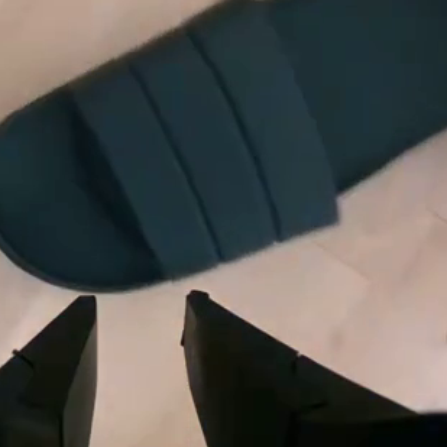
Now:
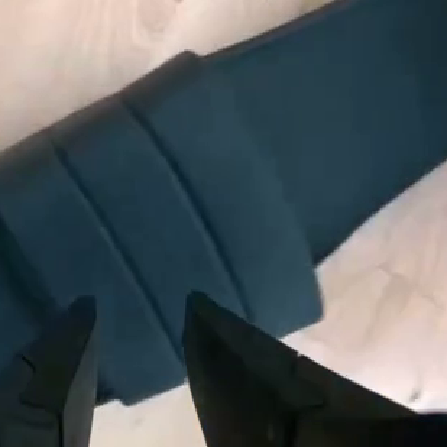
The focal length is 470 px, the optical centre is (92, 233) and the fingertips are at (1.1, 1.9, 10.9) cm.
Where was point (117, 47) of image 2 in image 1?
out of view
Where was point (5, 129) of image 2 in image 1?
[91, 52]
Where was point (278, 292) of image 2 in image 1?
[301, 201]
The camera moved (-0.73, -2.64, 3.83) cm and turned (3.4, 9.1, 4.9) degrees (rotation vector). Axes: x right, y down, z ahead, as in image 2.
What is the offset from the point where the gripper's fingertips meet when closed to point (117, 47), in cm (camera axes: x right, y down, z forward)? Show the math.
Same point in image 1: out of view, so can't triangulate
Estimated depth ≈ 17.0 cm
Right of the camera = (x - centre x) · depth / focal length = (117 - 92) · 17.0 / 470 = 0.9 cm
Down from the camera = (y - centre y) · depth / focal length = (47 - 233) · 17.0 / 470 = -6.7 cm
From the fingertips = (right, down, depth) - fingertips = (0.9, -6.7, 17.0) - (1.1, 1.9, 10.9) = (-0.2, -8.6, 6.1) cm
Would the fingertips close on that exact spot? no
